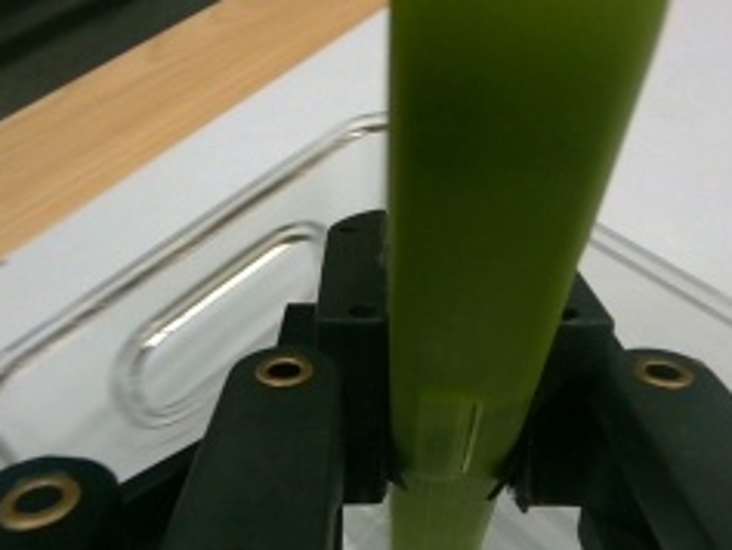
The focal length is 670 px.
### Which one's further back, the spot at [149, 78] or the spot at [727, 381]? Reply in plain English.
The spot at [149, 78] lies farther out.

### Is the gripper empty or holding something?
Holding something green

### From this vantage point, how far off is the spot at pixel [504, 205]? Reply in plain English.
55 millimetres, roughly.

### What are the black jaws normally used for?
They are used for gripping and holding objects.

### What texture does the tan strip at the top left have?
It has a fine, light wood grain.

